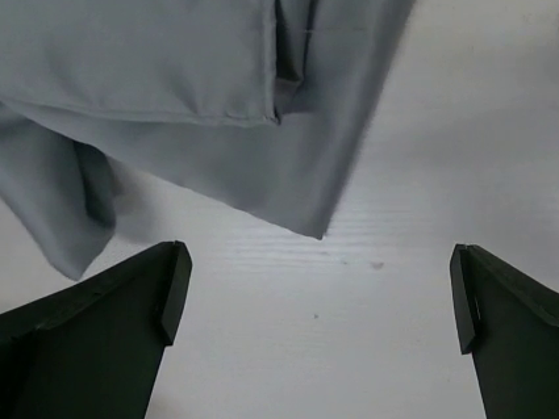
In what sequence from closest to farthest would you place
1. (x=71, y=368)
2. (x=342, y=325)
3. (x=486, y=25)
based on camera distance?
(x=71, y=368), (x=486, y=25), (x=342, y=325)

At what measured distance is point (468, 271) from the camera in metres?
0.14

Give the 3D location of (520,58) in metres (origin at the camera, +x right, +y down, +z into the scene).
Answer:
(0.094, -0.059, 0.190)

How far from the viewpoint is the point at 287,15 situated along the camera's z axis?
200mm

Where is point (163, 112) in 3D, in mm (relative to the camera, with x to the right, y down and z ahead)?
(-48, -41, 219)

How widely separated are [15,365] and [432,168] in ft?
0.58

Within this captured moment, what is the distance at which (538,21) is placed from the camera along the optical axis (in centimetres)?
18.3

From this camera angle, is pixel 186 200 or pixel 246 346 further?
pixel 246 346

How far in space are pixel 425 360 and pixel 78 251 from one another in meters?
0.18

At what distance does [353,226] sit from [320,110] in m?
0.06

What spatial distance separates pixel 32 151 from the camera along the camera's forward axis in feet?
0.83

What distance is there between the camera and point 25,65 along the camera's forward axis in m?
0.22

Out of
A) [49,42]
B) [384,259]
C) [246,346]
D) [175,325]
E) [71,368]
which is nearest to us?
[71,368]

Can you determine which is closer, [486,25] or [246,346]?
[486,25]

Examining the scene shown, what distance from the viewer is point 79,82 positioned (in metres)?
0.22

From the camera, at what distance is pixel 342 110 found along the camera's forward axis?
22.1 centimetres

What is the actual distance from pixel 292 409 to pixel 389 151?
0.545 ft

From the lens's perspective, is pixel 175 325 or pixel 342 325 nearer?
pixel 175 325

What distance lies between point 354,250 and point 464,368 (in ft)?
0.27

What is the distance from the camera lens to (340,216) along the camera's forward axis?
24.3 cm

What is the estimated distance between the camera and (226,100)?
0.21m

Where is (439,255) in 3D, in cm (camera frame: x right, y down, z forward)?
(7.4, 2.1, 23.4)

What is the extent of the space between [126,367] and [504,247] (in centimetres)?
16.9
